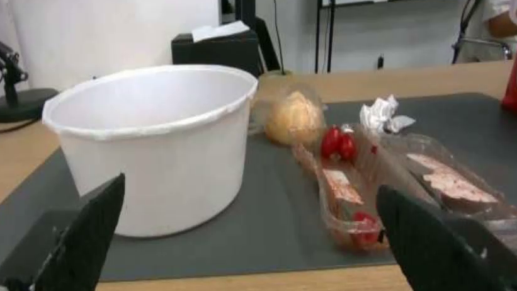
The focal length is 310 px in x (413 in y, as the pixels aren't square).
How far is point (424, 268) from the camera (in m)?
0.091
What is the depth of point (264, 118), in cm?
45.9
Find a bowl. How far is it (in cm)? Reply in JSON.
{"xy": [157, 145], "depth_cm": 24.2}
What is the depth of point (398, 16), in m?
2.754
